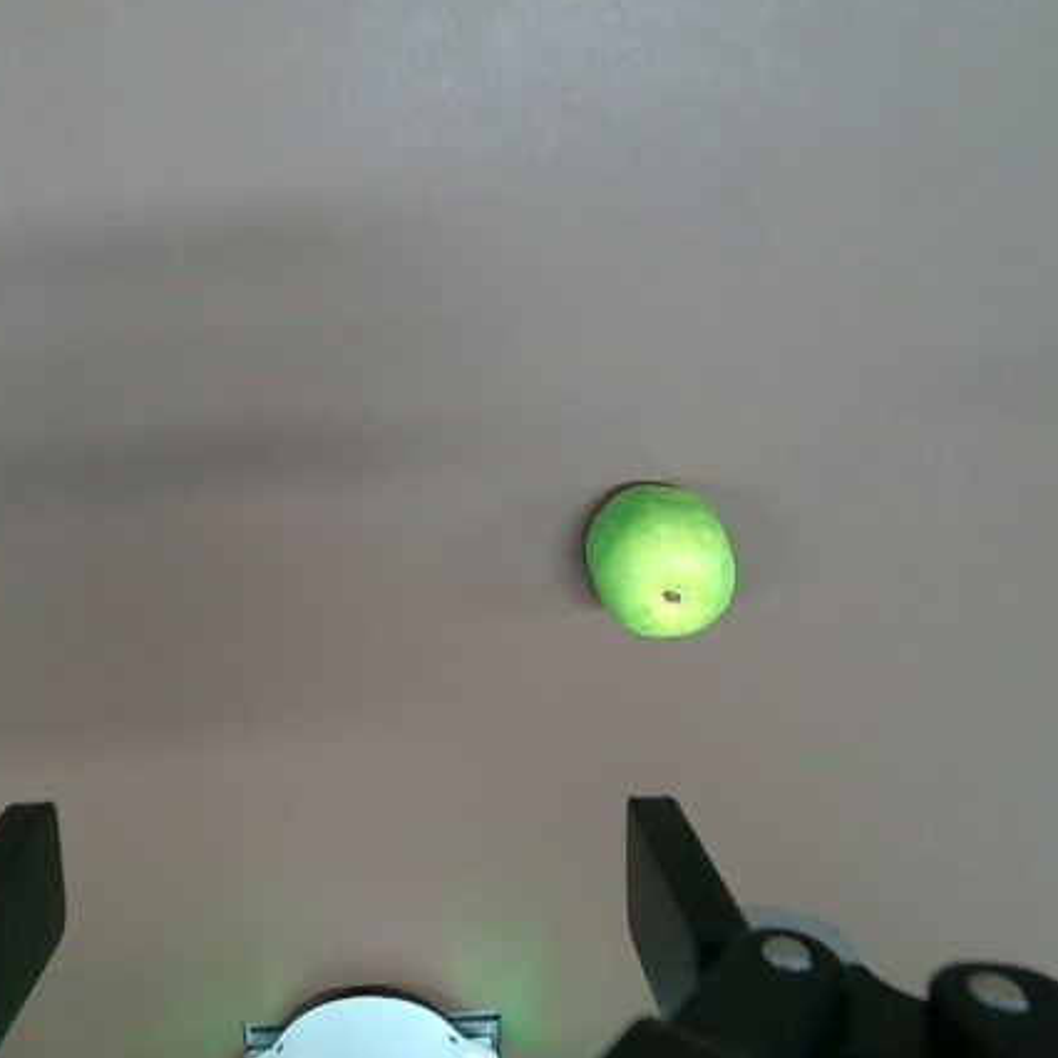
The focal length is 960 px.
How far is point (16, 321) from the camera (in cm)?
51.4
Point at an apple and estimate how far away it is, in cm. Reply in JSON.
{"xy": [659, 552], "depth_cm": 50.0}
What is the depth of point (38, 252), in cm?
50.2
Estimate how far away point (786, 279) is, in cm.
51.2
